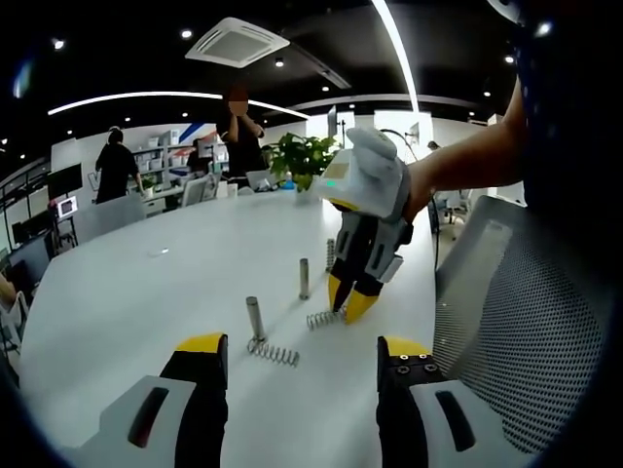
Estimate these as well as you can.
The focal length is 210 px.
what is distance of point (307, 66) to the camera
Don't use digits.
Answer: Three thousand eighty-eight millimetres
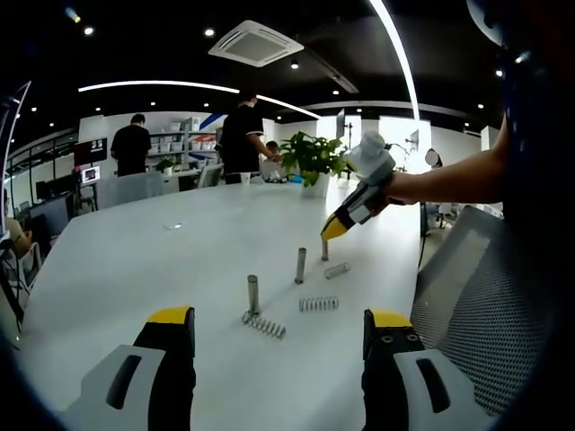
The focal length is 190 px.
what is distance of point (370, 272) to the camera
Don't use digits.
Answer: Three hundred nineteen millimetres
